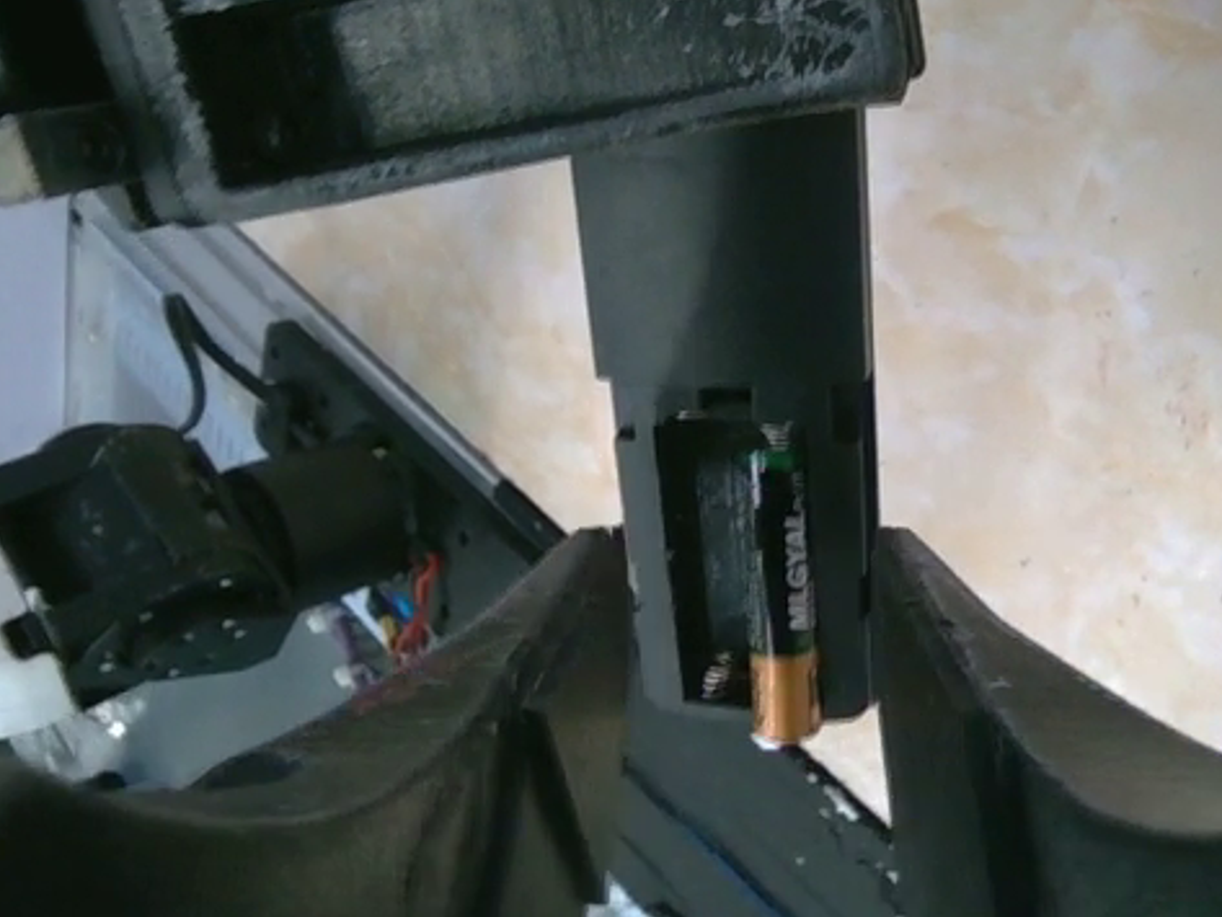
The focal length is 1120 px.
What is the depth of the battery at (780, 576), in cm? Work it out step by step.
Real size ~ 4.6 cm
Edges: (774, 424), (787, 744)
Size in the image = sqrt((787 - 774)**2 + (744 - 424)**2) = 320 px
Distance = focal length * real size / size in the image = 1120 * 4.6 / 320 = 16.1 cm
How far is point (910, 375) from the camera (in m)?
0.309
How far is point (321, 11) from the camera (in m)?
0.127
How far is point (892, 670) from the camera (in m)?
0.122
